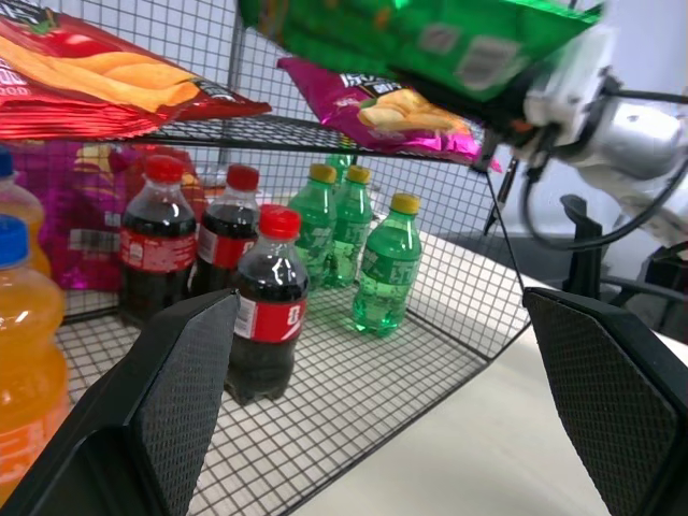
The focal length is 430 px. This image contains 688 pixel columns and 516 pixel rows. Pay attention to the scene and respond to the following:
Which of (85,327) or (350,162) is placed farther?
(350,162)

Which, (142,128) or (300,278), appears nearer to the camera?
(142,128)

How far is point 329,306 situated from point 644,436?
45.5 cm

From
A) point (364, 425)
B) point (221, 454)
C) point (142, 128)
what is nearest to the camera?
point (142, 128)

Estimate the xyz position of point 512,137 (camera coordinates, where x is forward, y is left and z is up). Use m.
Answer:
(0.292, -0.117, 0.088)

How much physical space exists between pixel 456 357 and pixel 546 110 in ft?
0.993

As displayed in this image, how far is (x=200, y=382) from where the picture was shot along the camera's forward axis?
77 millimetres

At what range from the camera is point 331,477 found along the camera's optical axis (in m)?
0.291

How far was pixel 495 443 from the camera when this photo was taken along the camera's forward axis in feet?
1.181

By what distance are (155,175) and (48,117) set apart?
0.208m

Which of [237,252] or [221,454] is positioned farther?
[237,252]

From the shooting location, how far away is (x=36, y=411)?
20.6 cm

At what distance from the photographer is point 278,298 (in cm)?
30.1

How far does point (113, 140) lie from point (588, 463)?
0.589 feet

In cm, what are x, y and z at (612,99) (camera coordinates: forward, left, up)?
(26.7, -17.2, 10.5)

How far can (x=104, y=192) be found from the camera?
0.438 metres

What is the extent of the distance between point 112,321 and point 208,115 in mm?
275

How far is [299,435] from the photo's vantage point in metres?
0.320

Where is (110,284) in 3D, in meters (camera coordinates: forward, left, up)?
(0.423, 0.236, -0.022)

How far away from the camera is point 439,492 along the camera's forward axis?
0.983 feet

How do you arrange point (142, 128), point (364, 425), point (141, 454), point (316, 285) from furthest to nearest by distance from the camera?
point (316, 285) → point (364, 425) → point (142, 128) → point (141, 454)

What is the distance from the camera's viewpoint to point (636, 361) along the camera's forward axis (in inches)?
2.58

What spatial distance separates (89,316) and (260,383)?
0.183m
